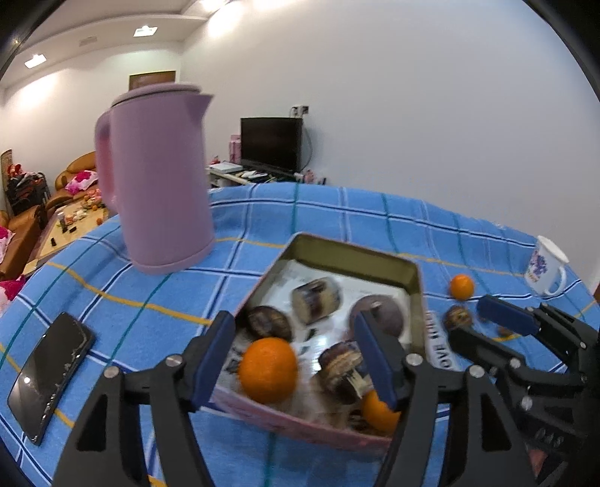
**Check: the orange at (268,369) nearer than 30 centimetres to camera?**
Yes

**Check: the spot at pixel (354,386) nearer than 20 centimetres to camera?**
Yes

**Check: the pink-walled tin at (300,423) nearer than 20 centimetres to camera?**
Yes

